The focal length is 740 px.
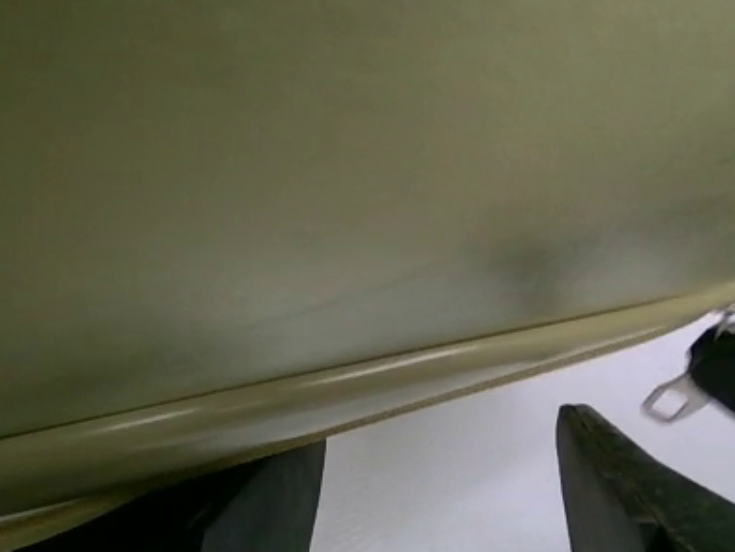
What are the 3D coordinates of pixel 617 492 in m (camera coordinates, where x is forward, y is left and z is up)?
(0.086, -0.031, -0.027)

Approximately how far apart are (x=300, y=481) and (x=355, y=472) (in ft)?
0.335

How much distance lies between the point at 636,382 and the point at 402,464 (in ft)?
0.373

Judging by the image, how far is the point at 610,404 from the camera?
27.9 cm

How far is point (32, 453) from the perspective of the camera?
81 millimetres

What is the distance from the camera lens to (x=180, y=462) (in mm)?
91

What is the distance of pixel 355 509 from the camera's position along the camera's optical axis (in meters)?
0.223

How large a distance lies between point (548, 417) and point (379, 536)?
3.26 inches

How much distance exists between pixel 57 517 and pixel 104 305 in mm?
44

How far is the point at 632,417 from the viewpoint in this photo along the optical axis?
281 mm

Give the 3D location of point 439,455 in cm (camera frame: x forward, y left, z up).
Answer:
(24.4, -2.4, -6.1)

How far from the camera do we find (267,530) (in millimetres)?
109

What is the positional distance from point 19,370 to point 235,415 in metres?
0.026

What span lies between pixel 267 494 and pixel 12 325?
57mm

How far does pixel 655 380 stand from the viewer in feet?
0.955

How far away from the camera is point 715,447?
29.4cm

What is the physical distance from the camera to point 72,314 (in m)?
0.063

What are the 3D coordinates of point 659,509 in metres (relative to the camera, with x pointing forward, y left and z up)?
(0.080, -0.034, -0.027)
